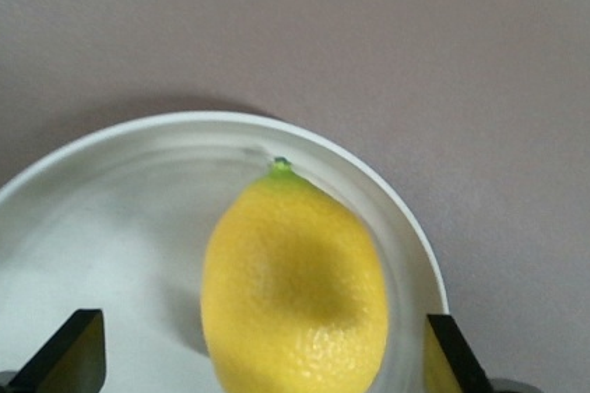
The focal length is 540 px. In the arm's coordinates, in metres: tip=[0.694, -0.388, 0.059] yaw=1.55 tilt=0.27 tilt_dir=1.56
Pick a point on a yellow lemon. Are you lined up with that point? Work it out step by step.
Yellow lemon: at (295, 304)
Going straight down, the gripper lands at: (265, 339)
Gap right in the image ≈ 0.008 m
Gap up in the image ≈ 0.012 m
Image right, in the arm's axes = (cos(yaw), sin(yaw)) = (cos(1.55), sin(1.55)) = (0.021, 1.000)
Image up, in the arm's axes = (-sin(yaw), cos(yaw)) = (-1.000, 0.021)
Move = gap right · image right + gap up · image up = 0.008 · (0.021, 1.000) + 0.012 · (-1.000, 0.021) = (-0.012, 0.008) m
Target = tip + move = (0.694, -0.388) + (-0.012, 0.008) = (0.682, -0.380) m
Length of the move = √((-0.012)² + 0.008²) = 0.014 m
Lined up (within 0.02 m)? 0.014 < 0.02, so yes
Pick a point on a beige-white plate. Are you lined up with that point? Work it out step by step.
Beige-white plate: at (59, 214)
Going straight down, the gripper lands at: (265, 339)
Gap right in the image ≈ -0.065 m
Gap up in the image ≈ 0.033 m
Image right, in the arm's axes = (cos(yaw), sin(yaw)) = (cos(1.55), sin(1.55)) = (0.021, 1.000)
Image up, in the arm's axes = (-sin(yaw), cos(yaw)) = (-1.000, 0.021)
Move = gap right · image right + gap up · image up = -0.065 · (0.021, 1.000) + 0.033 · (-1.000, 0.021) = (-0.034, -0.064) m
Target = tip + move = (0.694, -0.388) + (-0.034, -0.064) = (0.660, -0.452) m
Length of the move = √((-0.034)² + (-0.064)²) = 0.072 m
Lined up (within 0.02 m)? 0.072 ≥ 0.02, so no
